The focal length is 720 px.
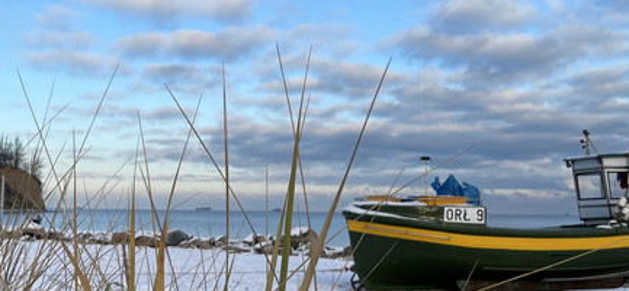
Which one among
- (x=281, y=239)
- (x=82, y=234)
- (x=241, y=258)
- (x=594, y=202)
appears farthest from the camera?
(x=241, y=258)

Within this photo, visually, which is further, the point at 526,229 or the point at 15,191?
the point at 526,229

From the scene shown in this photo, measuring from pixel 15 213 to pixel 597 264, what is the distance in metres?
11.8

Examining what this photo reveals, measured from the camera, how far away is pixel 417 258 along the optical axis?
37.6 ft

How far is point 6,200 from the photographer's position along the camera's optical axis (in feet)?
8.72

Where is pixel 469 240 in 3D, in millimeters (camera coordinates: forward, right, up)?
(11502, 2369, -1469)

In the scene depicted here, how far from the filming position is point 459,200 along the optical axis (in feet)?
39.9

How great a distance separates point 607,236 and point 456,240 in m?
2.56

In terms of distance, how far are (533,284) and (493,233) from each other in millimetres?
1501

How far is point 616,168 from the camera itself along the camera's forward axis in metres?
13.7

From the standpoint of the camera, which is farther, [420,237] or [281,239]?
[420,237]

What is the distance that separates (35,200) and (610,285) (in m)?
12.1

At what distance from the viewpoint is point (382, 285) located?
12.0 m

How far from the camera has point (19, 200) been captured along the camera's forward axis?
7.89 feet

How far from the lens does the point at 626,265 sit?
1265 centimetres

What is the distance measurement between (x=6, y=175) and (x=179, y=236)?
24.0 metres

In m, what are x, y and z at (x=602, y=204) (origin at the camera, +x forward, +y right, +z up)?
(13.86, 5.19, -1.07)

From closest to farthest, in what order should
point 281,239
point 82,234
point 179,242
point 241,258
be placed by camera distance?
point 281,239 < point 82,234 < point 241,258 < point 179,242

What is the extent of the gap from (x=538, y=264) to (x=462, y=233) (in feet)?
3.95

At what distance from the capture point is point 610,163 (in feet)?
44.8

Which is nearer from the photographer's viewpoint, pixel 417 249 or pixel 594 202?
pixel 417 249

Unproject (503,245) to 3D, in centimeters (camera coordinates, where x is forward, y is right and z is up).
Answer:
(1152, 287, -153)

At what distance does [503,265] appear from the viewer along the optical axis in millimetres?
11628
